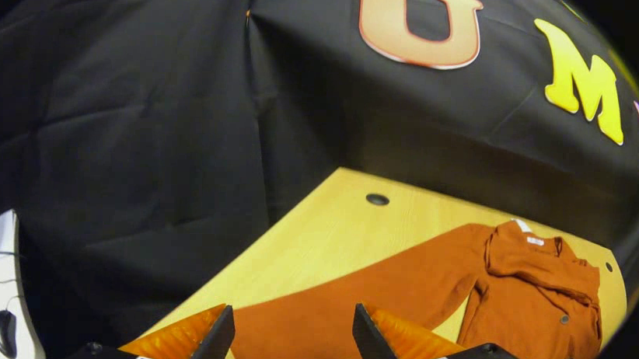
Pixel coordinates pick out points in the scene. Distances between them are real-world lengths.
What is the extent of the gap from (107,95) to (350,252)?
61.8cm

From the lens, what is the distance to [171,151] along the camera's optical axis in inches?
20.22

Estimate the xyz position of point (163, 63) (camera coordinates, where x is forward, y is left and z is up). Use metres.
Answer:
(0.439, 0.352, 0.325)

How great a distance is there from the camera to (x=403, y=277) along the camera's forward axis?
0.997 ft

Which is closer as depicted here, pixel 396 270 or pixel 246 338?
pixel 246 338

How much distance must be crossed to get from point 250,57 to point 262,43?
6.3 centimetres

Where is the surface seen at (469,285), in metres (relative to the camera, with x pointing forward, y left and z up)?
(0.276, -0.218, -0.162)

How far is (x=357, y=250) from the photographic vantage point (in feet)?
1.187

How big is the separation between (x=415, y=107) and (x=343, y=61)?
216 mm

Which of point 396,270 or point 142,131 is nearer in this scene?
point 396,270

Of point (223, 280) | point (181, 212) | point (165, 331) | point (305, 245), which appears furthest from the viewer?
point (181, 212)

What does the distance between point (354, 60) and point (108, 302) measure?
3.324 feet

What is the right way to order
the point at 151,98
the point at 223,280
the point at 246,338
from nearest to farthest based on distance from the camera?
the point at 246,338 → the point at 223,280 → the point at 151,98

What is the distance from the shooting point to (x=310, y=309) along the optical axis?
0.793ft

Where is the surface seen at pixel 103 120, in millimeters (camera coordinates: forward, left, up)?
(380, 470, 169)

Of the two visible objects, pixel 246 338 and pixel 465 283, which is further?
pixel 465 283

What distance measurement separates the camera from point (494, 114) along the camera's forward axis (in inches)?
18.74

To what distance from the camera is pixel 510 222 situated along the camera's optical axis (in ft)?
1.499

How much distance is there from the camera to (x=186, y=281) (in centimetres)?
59.6

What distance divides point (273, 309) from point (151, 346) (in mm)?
190

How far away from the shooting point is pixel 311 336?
0.675 feet

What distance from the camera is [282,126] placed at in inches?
26.83

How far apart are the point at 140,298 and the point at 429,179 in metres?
0.913
